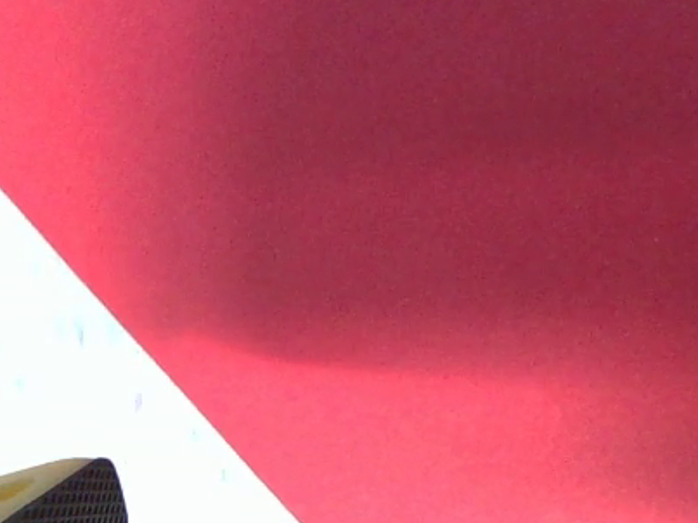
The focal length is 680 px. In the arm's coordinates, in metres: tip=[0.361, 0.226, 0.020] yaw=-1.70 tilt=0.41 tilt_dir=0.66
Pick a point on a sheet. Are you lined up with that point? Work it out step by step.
Sheet: at (485, 148)
Where the gripper would land: (466, 455)
Error right in the image ≈ 0.004 m
Error up in the image ≈ 0.046 m
Image right, in the arm's axes = (cos(yaw), sin(yaw)) = (cos(-1.70), sin(-1.70)) = (-0.129, -0.992)
Image up, in the arm's axes = (-sin(yaw), cos(yaw)) = (0.992, -0.129)
Move = error right * image right + error up * image up = 0.004 * (-0.129, -0.992) + 0.046 * (0.992, -0.129) = (0.045, -0.010) m
Target = tip + move = (0.361, 0.226) + (0.045, -0.010) = (0.406, 0.216) m
Length of the move = sqrt(0.045^2 + (-0.010)^2) = 0.046 m
Lined up (within 0.02 m)? 0.046 >= 0.02, so no
